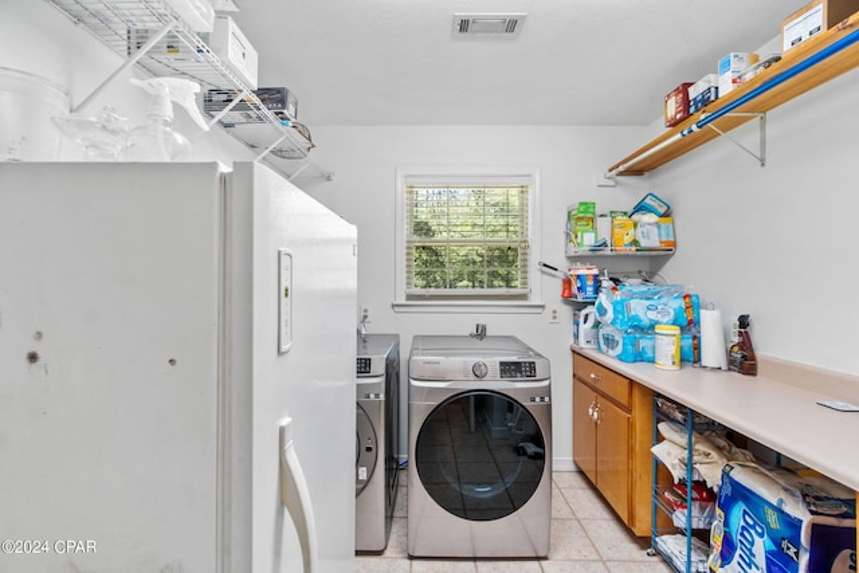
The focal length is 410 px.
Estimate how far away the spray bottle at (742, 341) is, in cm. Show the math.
Opposite edges: (742, 314), (742, 374)
Real size: about 29.9 cm
Size in the image = 374 - 314 = 60 px
Distance from the camera = focal length * real size / size in the image = 410 * 29.9 / 60 = 204.3 cm
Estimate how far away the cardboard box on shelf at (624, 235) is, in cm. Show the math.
Opposite edges: (623, 216), (623, 251)
Real size: about 22.8 cm
Size in the image = 251 - 216 = 35 px
Distance from the camera = focal length * real size / size in the image = 410 * 22.8 / 35 = 267.1 cm
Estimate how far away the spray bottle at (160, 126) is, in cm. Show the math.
Opposite edges: (132, 129), (209, 129)
Real size: about 15.9 cm
Size in the image = 209 - 132 = 77 px
Distance from the camera = focal length * real size / size in the image = 410 * 15.9 / 77 = 84.7 cm
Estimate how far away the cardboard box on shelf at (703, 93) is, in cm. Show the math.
Opposite edges: (717, 74), (690, 113)
Real size: about 22.3 cm
Size in the image = sqrt((717 - 690)^2 + (113 - 74)^2) = 47 px
Distance from the camera = focal length * real size / size in the image = 410 * 22.3 / 47 = 194.5 cm
